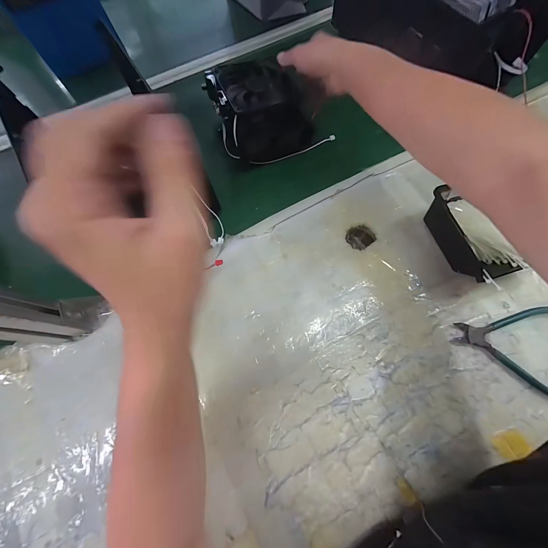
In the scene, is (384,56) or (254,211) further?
(254,211)

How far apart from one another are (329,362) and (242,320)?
0.131m

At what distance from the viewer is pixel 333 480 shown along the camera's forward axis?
28.4cm

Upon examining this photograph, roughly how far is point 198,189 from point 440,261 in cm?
37.0

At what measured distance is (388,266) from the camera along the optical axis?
0.368 metres

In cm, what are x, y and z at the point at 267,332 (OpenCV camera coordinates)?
(-1.0, 8.1, 34.4)

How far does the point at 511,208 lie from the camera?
20.4 cm

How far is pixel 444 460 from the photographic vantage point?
282 mm

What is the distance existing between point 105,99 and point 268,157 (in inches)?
16.53

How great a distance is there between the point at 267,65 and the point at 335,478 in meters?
0.618

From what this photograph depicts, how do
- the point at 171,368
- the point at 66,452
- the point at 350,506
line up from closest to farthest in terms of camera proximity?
1. the point at 171,368
2. the point at 350,506
3. the point at 66,452

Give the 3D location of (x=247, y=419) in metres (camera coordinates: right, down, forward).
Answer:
(-0.033, 0.181, 0.309)

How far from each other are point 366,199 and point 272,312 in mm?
240

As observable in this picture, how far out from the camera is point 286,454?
295mm

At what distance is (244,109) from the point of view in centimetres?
38.9

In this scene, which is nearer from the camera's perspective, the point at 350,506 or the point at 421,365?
the point at 350,506

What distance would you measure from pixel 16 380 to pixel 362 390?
45.5cm

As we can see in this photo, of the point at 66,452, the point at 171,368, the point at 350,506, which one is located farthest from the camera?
the point at 66,452

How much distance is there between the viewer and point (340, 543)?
10.38 inches

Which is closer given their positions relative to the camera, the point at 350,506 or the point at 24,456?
the point at 350,506

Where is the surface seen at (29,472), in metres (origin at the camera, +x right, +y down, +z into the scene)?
(-0.295, 0.240, 0.299)

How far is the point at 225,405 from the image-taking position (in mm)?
313

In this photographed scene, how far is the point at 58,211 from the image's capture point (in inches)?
3.82
